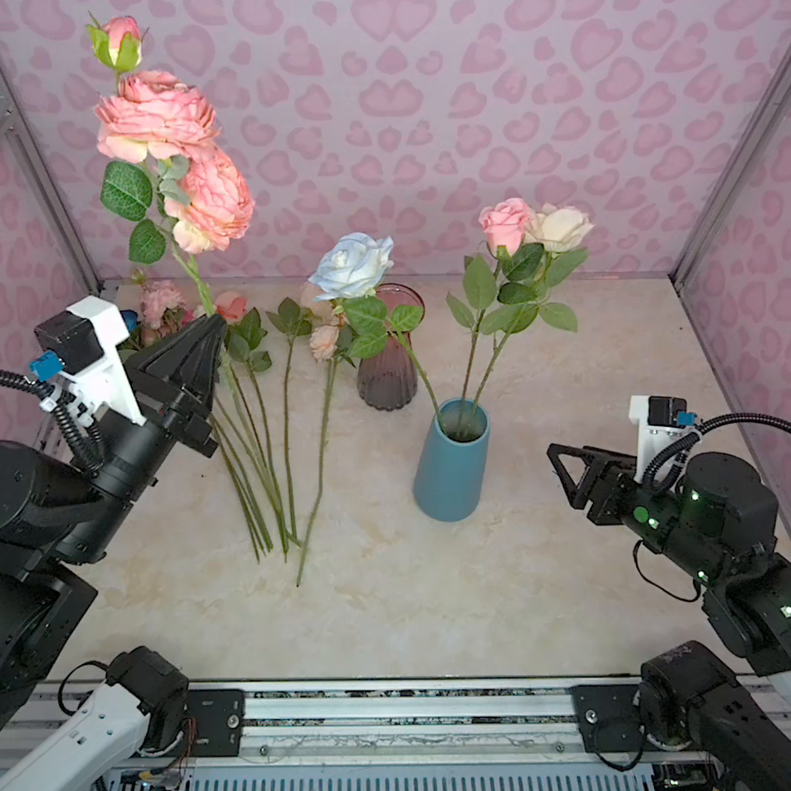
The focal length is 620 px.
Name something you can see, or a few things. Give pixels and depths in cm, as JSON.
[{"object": "pink peony flower stem", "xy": [160, 297], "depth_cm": 104.6}]
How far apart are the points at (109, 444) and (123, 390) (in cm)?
4.9
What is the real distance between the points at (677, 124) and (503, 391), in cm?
52.5
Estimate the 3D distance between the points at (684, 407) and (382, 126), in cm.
63.8
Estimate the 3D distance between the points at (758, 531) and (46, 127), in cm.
109.3
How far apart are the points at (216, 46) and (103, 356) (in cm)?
67.5
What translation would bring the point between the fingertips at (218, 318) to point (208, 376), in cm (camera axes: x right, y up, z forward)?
-0.6, -4.7, -1.0
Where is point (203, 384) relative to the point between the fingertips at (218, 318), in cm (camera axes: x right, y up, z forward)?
-1.1, -5.4, -0.9
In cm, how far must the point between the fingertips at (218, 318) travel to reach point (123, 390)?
10.9
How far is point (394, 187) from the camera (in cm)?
111.0
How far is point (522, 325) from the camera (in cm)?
72.9
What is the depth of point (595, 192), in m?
1.11
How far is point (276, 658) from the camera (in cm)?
80.4
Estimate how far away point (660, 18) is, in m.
0.89
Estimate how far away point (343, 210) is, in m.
1.14
